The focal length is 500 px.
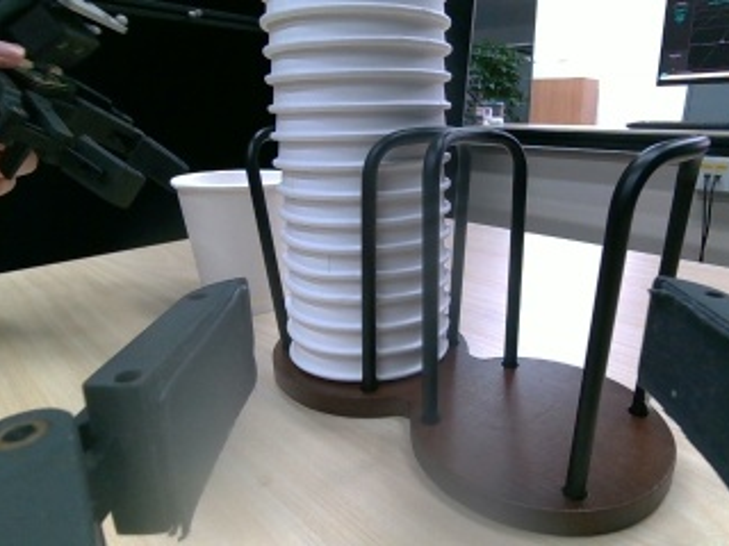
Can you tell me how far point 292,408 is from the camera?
243 millimetres

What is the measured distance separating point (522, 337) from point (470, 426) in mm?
124

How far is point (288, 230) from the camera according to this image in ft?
0.779

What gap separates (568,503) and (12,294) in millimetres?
446

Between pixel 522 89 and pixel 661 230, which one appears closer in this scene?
pixel 661 230

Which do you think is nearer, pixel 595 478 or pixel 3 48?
pixel 595 478

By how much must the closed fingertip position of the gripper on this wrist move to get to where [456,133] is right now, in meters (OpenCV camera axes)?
(0.018, -0.061, 0.080)

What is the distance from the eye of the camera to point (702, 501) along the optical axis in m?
0.170

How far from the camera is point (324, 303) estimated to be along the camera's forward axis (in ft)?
0.760

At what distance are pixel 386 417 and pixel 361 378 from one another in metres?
0.022

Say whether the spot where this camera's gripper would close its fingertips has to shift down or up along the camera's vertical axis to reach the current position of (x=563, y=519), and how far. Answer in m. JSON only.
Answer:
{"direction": "down", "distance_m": 0.075}

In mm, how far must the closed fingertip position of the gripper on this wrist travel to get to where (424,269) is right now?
81

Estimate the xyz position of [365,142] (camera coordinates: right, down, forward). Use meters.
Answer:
(0.001, -0.054, 0.206)

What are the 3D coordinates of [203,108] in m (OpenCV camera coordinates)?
(-0.346, -0.359, 1.104)

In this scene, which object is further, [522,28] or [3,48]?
[522,28]

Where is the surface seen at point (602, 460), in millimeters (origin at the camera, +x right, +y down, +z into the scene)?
(90, 71, 179)

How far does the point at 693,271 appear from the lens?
1.398 ft

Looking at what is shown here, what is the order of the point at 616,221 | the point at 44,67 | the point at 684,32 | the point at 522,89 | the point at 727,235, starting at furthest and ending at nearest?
the point at 522,89 > the point at 684,32 > the point at 727,235 > the point at 44,67 > the point at 616,221

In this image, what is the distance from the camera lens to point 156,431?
2.70 inches

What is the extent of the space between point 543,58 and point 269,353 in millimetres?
4652

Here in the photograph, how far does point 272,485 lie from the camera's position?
19.4 cm

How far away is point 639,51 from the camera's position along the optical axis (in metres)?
3.587

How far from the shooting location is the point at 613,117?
3.798m

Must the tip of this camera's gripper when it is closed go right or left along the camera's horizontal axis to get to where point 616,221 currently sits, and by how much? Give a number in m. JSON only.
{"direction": "right", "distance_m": 0.050}

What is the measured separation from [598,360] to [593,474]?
57 millimetres

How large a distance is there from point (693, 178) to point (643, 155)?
5.7 centimetres

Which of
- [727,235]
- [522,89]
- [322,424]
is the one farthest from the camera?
[522,89]
